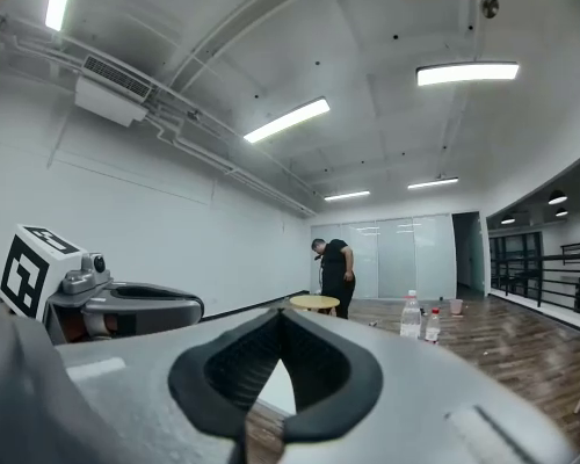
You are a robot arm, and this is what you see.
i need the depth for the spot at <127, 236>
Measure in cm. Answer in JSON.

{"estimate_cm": 180.0}

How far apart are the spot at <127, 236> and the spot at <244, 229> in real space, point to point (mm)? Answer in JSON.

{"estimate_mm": 2204}

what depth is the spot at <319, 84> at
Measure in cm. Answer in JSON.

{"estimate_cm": 206.2}

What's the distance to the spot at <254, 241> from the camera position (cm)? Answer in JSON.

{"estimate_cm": 389.3}

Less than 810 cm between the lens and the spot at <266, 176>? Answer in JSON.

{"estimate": true}

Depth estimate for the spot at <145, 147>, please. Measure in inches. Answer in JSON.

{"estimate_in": 77.3}

